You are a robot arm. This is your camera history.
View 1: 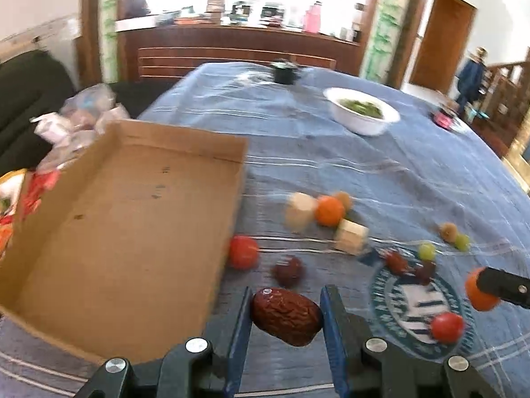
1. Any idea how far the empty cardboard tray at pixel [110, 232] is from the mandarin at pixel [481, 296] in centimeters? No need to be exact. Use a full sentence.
The Euclidean distance from the empty cardboard tray at pixel [110, 232] to the mandarin at pixel [481, 296] measures 34 centimetres.
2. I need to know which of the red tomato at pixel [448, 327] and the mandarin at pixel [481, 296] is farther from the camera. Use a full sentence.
Between the red tomato at pixel [448, 327] and the mandarin at pixel [481, 296], the greater distance from the camera belongs to the red tomato.
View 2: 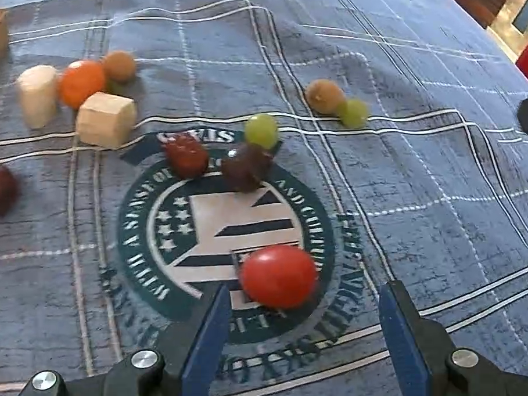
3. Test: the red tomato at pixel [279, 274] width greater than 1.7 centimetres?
yes
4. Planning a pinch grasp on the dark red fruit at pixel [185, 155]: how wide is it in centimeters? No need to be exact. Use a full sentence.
For the dark red fruit at pixel [185, 155], the width is 2 centimetres.
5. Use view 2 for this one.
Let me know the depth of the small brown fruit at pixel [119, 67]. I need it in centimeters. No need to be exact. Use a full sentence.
The distance between the lens and the small brown fruit at pixel [119, 67] is 22 centimetres.
